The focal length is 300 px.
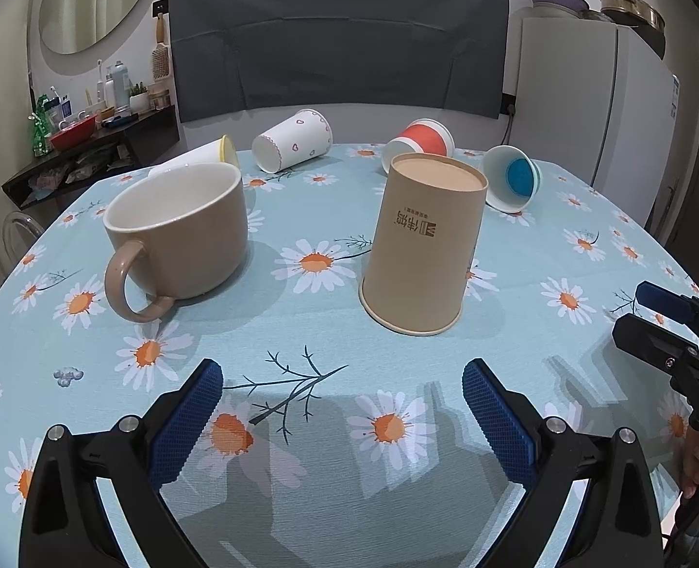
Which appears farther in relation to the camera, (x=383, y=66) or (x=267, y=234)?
(x=383, y=66)

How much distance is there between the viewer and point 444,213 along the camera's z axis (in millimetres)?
128

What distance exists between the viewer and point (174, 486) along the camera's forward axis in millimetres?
95

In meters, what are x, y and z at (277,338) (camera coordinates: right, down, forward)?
(-0.041, 0.031, 0.166)

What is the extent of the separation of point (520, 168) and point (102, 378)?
46.7 centimetres

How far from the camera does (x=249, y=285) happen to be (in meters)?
0.198

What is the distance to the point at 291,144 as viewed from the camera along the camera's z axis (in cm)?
33.5

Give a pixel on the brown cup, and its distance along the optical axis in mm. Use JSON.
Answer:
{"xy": [422, 243], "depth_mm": 139}

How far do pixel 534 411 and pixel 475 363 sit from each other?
3.4 centimetres

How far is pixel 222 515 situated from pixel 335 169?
375mm

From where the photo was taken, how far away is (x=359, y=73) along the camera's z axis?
31.03 inches

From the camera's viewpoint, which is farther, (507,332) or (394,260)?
(507,332)

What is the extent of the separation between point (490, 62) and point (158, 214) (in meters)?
1.167

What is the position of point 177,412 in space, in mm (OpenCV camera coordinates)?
(-50, 38, 71)

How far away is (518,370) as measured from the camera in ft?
0.495

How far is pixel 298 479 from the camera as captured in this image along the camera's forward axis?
4.22 inches

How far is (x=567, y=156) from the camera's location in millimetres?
708

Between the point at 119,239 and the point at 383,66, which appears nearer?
the point at 119,239
